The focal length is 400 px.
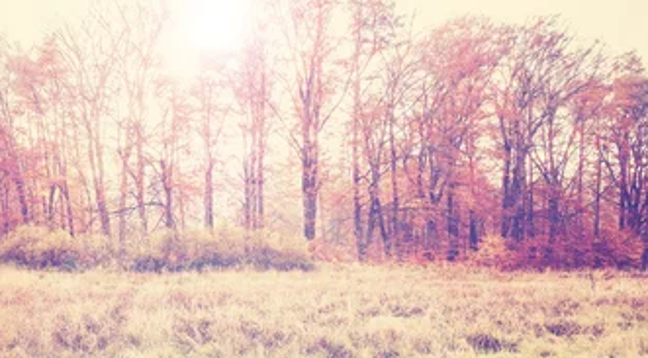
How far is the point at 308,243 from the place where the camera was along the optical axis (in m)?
16.5

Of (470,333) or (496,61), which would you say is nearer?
(470,333)

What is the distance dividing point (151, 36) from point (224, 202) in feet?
38.1

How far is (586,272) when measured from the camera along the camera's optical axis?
51.9 feet

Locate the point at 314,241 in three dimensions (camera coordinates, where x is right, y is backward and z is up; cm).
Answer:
(-65, -1870, -295)

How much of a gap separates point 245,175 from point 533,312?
59.7 feet

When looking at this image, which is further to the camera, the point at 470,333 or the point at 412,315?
the point at 412,315

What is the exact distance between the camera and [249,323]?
19.7 ft

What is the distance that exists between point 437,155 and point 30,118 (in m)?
23.4

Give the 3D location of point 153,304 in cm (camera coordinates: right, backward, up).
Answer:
(-327, -692, -239)

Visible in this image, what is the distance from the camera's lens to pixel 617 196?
28087 millimetres

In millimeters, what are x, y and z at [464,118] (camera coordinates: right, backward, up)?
(6636, -23321, 2864)

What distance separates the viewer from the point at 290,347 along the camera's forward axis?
5043 mm

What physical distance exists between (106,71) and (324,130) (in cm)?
1219

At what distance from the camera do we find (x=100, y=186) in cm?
2052

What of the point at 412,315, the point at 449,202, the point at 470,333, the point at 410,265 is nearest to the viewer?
the point at 470,333

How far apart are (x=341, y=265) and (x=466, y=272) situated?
439 centimetres

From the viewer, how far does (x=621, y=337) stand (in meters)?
6.22

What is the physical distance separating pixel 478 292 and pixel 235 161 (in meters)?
16.9

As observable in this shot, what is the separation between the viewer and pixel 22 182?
20376 mm

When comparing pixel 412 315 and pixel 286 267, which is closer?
pixel 412 315

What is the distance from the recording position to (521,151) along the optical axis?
23.6 metres

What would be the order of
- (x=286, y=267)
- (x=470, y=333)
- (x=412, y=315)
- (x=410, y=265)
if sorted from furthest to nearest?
1. (x=410, y=265)
2. (x=286, y=267)
3. (x=412, y=315)
4. (x=470, y=333)
